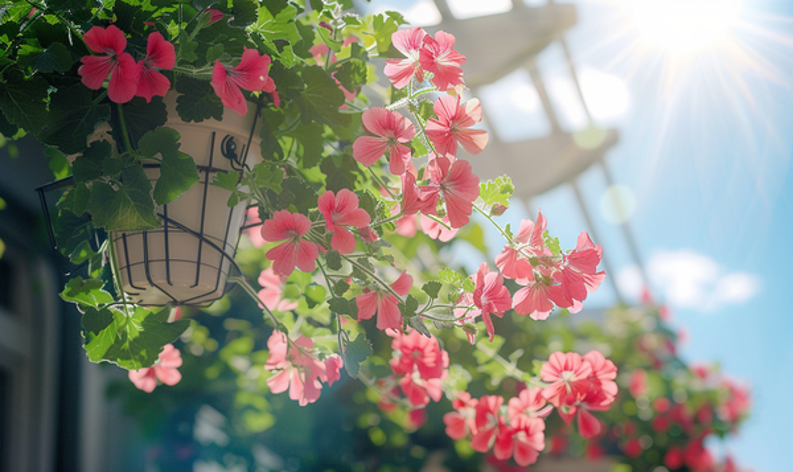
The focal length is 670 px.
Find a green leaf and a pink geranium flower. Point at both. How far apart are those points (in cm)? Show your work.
Green leaf: at (135, 337), depth ≈ 46.2 cm
Pink geranium flower: at (490, 296), depth ≈ 42.7 cm
Offset across the image ≈ 24.3 cm
Depth offset = 46.2 − 42.7 = 3.5 cm
Total distance = √(offset across the image² + depth offset²) = √(24.3² + 3.5²) = 24.6 cm
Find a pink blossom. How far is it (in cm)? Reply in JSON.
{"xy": [110, 64], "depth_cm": 39.0}
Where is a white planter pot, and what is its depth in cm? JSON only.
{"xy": [190, 220], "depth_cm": 47.9}
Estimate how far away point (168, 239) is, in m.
0.473
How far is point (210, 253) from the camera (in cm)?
48.9
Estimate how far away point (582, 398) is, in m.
0.488
